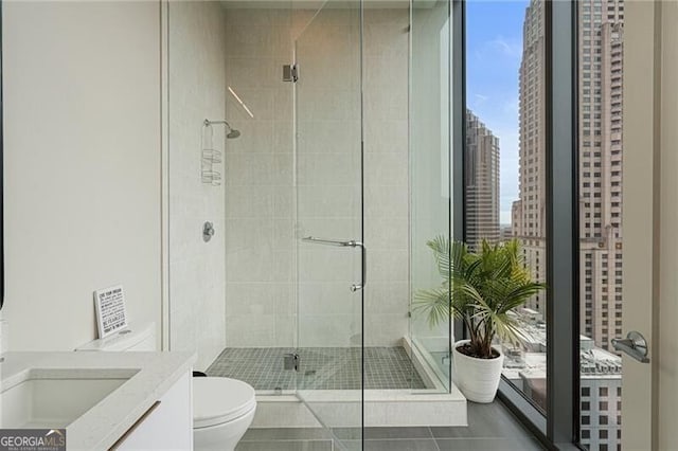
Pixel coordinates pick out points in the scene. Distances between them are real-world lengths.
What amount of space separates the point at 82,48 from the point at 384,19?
2.24 metres

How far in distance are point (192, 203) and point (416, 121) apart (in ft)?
5.64

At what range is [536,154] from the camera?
6.74 ft

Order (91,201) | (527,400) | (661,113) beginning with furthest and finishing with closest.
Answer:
1. (527,400)
2. (91,201)
3. (661,113)

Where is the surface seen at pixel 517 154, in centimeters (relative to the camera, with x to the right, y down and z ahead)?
(110, -44, 223)

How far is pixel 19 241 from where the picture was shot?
1.05 meters

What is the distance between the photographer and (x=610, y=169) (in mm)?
1603

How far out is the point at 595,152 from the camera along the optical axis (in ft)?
5.49

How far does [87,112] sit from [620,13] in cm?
220

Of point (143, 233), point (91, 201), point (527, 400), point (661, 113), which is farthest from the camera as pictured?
point (527, 400)

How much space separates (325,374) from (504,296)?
1129 mm

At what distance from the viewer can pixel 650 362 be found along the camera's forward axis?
0.92 metres

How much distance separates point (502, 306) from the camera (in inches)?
83.7

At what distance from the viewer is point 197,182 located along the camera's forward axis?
2381 mm

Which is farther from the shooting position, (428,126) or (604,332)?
(428,126)

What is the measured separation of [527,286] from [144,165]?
2.15 m

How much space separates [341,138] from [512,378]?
1893 mm

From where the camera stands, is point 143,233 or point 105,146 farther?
point 143,233

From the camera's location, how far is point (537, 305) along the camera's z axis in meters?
2.08

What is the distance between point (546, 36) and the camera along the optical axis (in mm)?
1844

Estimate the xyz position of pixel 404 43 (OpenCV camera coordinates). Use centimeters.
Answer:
(52, -144, 287)

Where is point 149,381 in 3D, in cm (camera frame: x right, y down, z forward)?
(-44, 36, 84)

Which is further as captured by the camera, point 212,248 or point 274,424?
point 212,248
